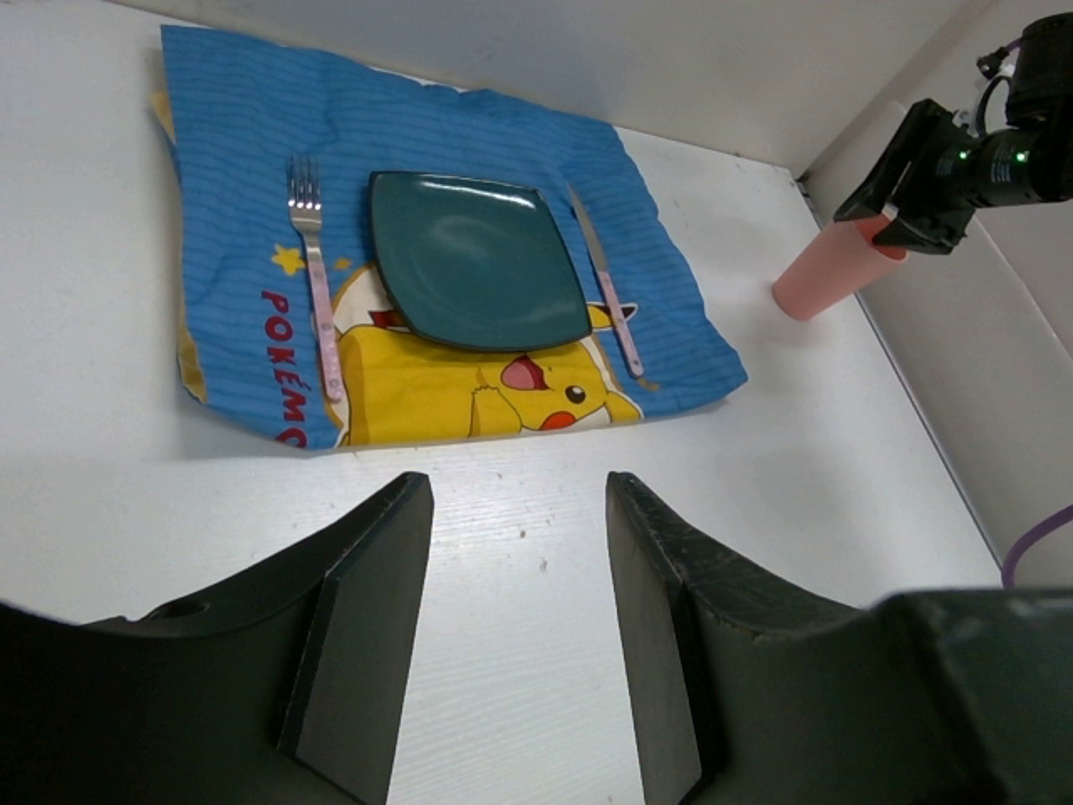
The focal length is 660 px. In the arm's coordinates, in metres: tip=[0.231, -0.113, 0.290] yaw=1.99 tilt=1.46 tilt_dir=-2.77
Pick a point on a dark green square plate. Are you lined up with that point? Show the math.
Dark green square plate: pixel (478, 275)
Going straight down, the gripper lands at: (318, 684)
Gap right in the image ≈ 0.069 m
Gap up in the image ≈ 0.320 m
Image right, in the arm's axes = (cos(yaw), sin(yaw)) = (cos(1.99), sin(1.99)) = (-0.407, 0.913)
Image up, in the arm's axes = (-sin(yaw), cos(yaw)) = (-0.913, -0.407)
Move = gap right · image right + gap up · image up = 0.069 · (-0.407, 0.913) + 0.320 · (-0.913, -0.407) = (-0.320, -0.067) m
Target = tip + move = (0.231, -0.113) + (-0.320, -0.067) = (-0.089, -0.180) m
Length of the move = √((-0.320)² + (-0.067)²) = 0.327 m
Lined up (within 0.02 m)? 0.327 ≥ 0.02, so no
